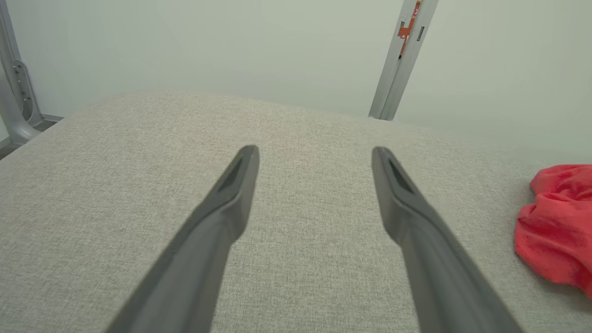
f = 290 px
Operator: What's the depth to the surface at <4, 120>? Answer in a sentence.
Robot: Relative to the camera, the surface at <4, 120> sits at a depth of 69.4 cm.
Operator: What depth would a depth sensor at the camera report for the surface at <244, 332>? Answer in a sentence.
Robot: Seen from the camera, the surface at <244, 332> lies at a depth of 18.9 cm.
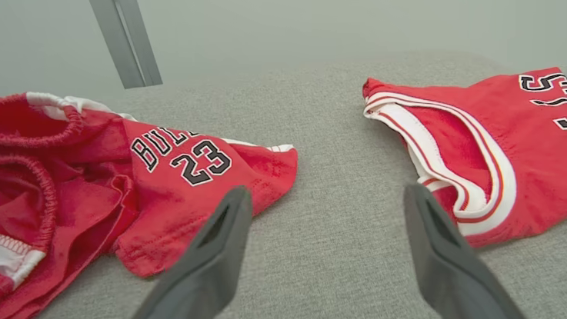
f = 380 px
Operator: What's the depth to the surface at <435, 226>? Answer in a sentence.
Robot: Relative to the camera, the surface at <435, 226> sits at a depth of 8.8 cm.
Operator: What depth would a depth sensor at the camera report for the surface at <114, 181>? Answer in a sentence.
Robot: Seen from the camera, the surface at <114, 181> lies at a depth of 24.6 cm.
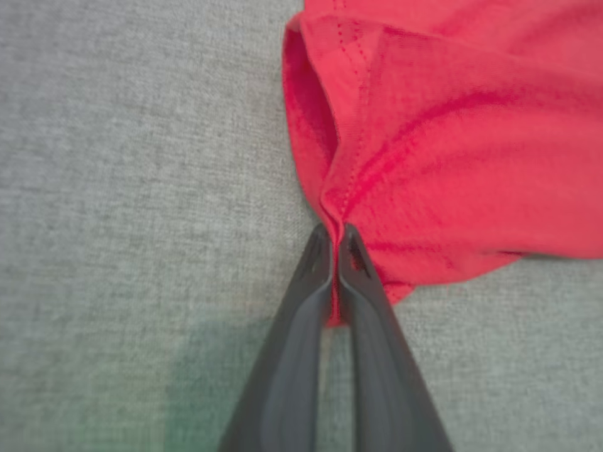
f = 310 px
Operator: What's the depth to the surface at <83, 137>? Answer in a sentence.
Robot: Relative to the camera, the surface at <83, 137> sits at a depth of 8.7 cm.
Operator: What depth would a depth sensor at the camera report for the surface at <92, 188>? Answer in a sentence.
Robot: Seen from the camera, the surface at <92, 188> lies at a depth of 8.4 cm.
